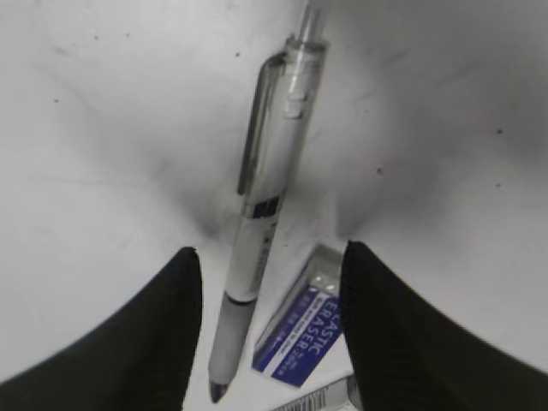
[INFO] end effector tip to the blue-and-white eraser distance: 3.1 centimetres
